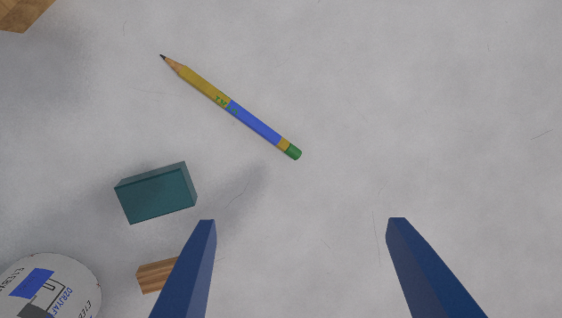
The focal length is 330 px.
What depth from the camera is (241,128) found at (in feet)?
0.790

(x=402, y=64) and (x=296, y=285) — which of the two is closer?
(x=402, y=64)

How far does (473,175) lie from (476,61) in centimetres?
9.2

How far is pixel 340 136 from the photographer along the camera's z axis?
253 mm

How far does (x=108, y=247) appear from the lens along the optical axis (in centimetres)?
25.2

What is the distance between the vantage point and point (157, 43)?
21.7 centimetres

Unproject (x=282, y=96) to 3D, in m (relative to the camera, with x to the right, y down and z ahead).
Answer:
(0.001, -0.046, 0.238)

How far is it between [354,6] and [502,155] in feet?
0.566

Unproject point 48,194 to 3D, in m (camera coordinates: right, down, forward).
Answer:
(-0.171, 0.026, 0.234)

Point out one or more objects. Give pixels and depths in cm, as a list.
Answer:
- pencil (233, 109): 22.8 cm
- block (156, 192): 22.4 cm

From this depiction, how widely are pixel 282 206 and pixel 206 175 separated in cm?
6.5

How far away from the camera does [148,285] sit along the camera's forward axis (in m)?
0.252

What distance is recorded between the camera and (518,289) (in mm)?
319

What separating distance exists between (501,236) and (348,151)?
0.542 feet

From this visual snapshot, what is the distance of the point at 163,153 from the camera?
238 millimetres

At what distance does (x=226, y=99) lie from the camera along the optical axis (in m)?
0.226
